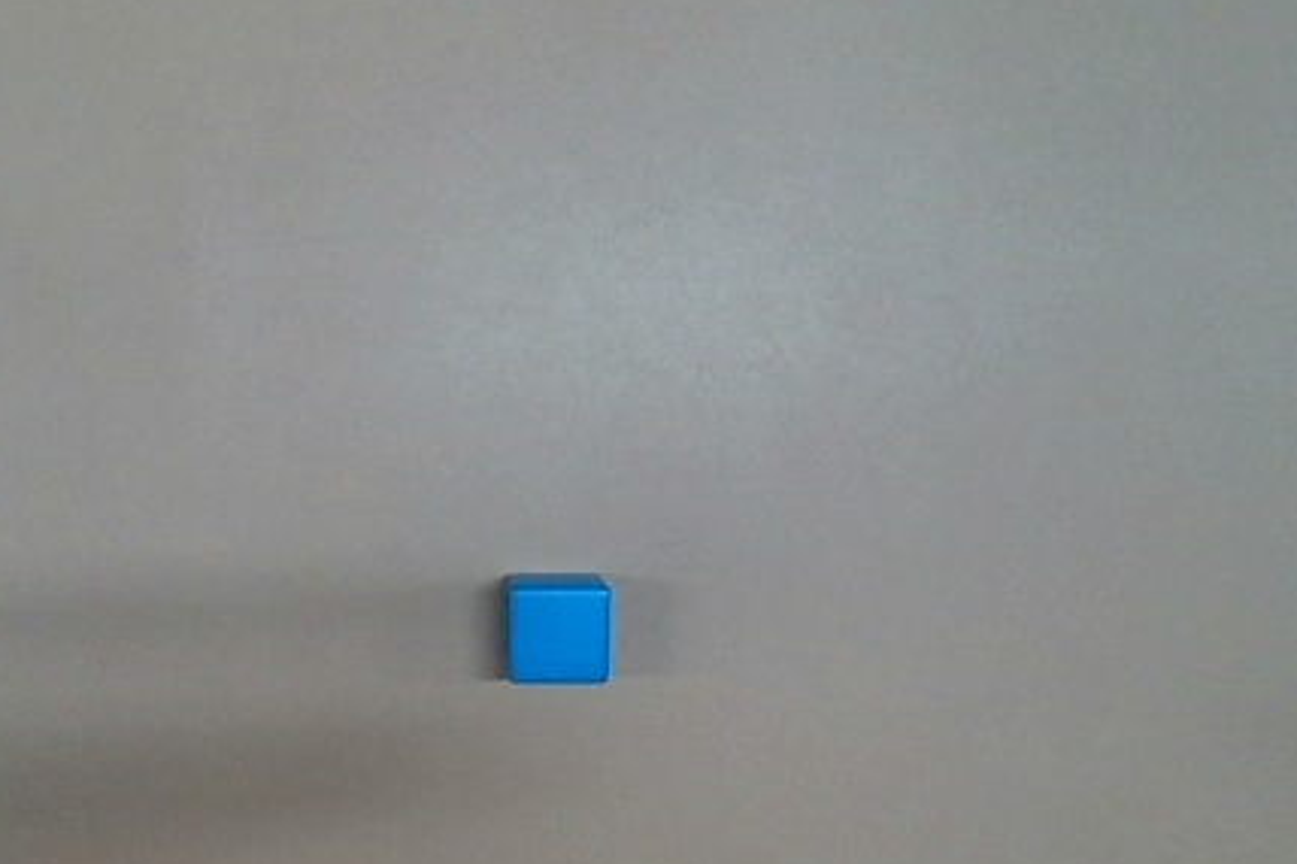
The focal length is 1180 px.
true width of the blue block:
2.0 in
